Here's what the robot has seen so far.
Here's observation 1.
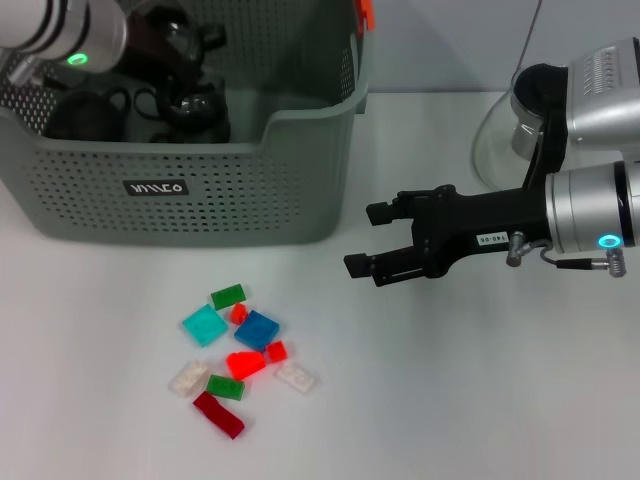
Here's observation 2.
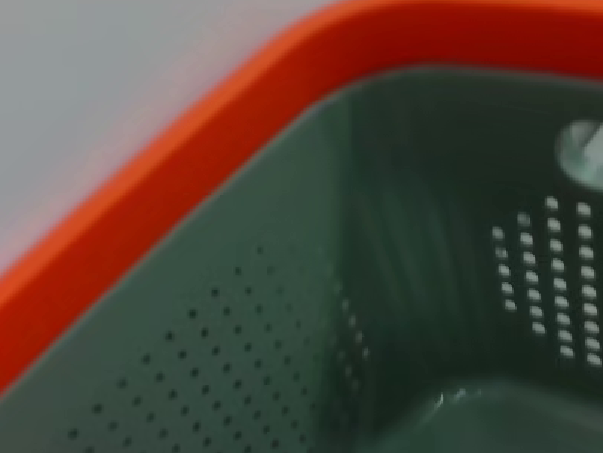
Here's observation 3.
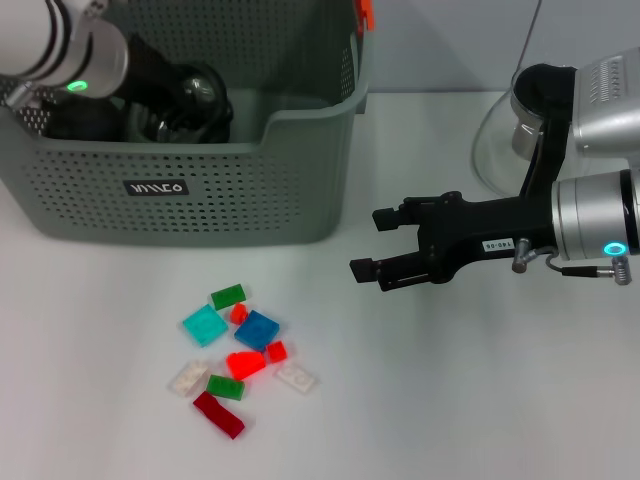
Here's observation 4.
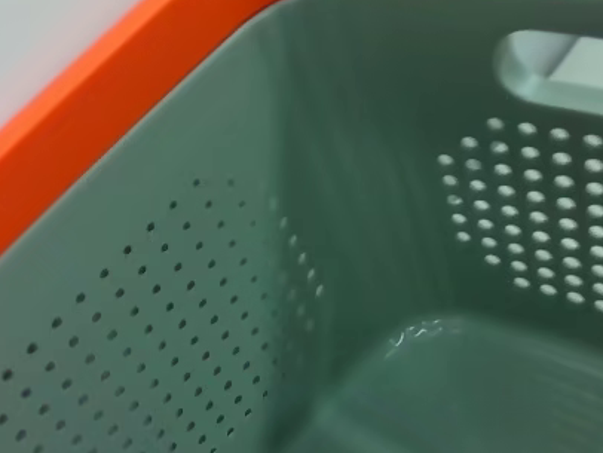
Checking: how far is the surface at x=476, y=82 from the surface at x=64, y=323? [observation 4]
0.139m.
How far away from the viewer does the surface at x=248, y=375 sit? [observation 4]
0.330m.
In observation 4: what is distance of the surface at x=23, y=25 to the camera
0.234m.
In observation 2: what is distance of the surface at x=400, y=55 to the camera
0.272m.
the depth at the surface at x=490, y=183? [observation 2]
0.296m.
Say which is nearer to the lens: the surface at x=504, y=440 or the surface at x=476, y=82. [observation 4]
The surface at x=476, y=82.
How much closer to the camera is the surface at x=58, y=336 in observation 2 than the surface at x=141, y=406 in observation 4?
0.055m.
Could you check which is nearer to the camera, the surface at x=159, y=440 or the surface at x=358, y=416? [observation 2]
The surface at x=159, y=440.
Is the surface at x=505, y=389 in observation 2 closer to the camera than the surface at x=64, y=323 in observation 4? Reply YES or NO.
NO.
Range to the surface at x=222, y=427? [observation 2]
0.302m.
